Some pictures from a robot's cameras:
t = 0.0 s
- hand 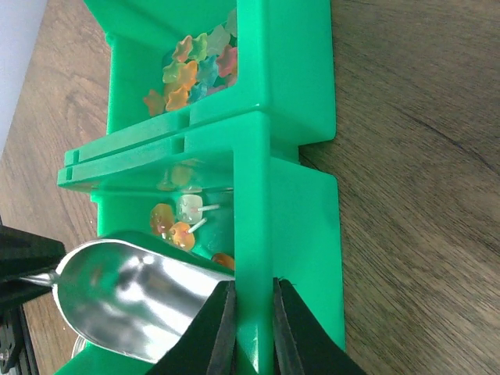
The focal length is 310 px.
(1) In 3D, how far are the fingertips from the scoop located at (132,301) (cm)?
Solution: ~8.2 cm
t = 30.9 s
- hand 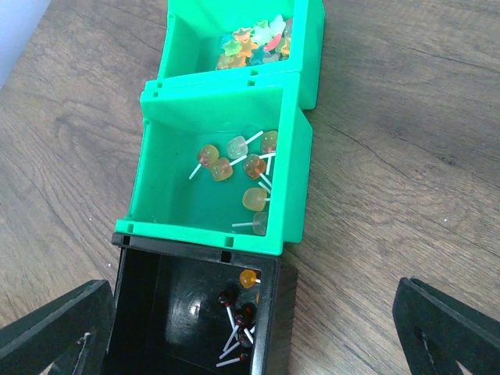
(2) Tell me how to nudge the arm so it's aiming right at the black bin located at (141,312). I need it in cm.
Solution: left by 10.7 cm; down by 16.2 cm
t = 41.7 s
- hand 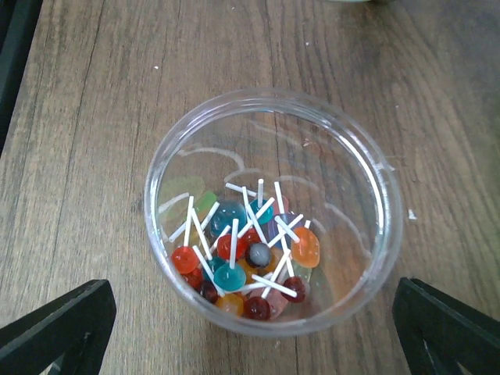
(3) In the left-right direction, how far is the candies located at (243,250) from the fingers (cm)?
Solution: left by 0.5 cm
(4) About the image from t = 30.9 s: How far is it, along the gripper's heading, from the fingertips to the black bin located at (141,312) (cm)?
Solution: ~14.0 cm
